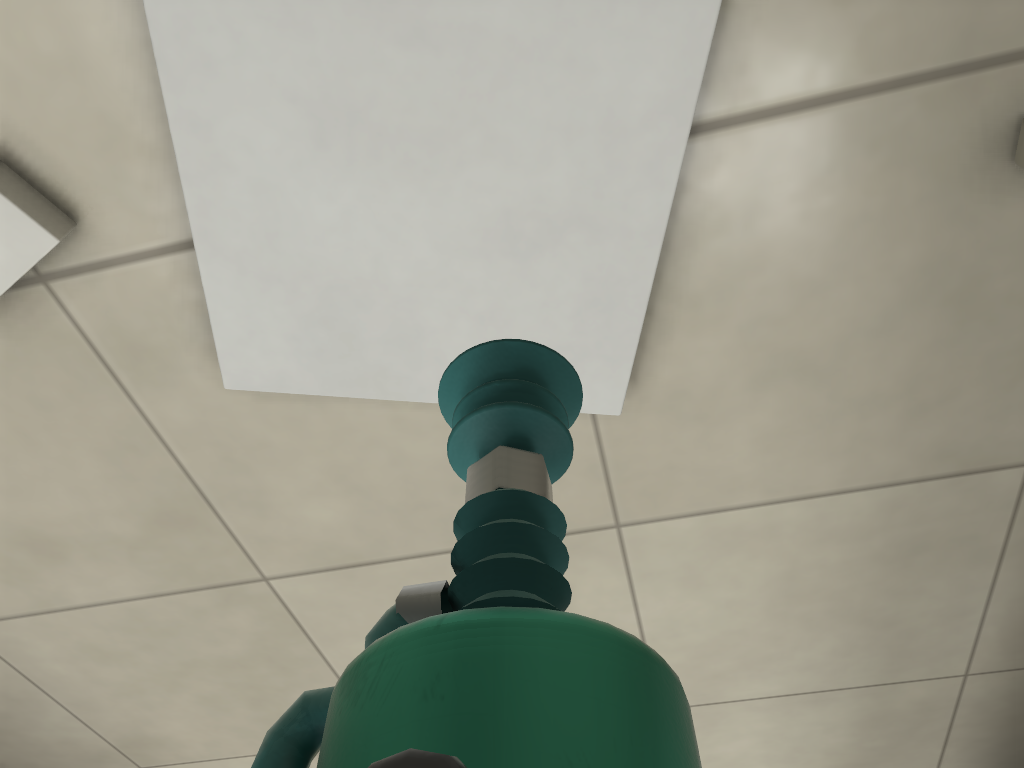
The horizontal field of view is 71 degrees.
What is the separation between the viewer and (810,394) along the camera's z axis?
676mm

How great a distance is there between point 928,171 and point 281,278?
495mm

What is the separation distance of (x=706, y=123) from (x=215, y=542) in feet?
2.185

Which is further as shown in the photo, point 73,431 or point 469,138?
point 73,431

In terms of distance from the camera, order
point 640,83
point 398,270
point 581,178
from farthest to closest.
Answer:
point 398,270
point 581,178
point 640,83

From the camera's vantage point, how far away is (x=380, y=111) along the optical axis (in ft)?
1.568

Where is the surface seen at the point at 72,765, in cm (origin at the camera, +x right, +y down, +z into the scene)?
(-71.0, 61.6, 116.9)

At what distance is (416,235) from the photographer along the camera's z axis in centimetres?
53.5

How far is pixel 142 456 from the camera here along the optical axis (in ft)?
2.389

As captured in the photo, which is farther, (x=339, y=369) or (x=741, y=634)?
(x=741, y=634)

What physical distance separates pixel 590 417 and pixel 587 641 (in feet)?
2.067

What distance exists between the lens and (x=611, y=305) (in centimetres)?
57.3

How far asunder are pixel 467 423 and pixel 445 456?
0.624m

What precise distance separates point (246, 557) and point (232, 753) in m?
0.513

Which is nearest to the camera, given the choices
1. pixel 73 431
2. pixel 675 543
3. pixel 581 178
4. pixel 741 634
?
pixel 581 178

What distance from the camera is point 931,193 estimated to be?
55.1 cm

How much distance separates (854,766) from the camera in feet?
3.832

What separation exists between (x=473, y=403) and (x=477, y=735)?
0.060m

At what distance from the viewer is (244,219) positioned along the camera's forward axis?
527 mm

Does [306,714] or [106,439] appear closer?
[306,714]

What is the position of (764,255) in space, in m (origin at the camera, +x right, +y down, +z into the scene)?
(0.204, -0.104, 0.584)

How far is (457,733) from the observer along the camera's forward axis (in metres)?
0.061

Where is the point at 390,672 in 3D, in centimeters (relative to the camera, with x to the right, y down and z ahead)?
(-1.1, 2.7, 6.8)
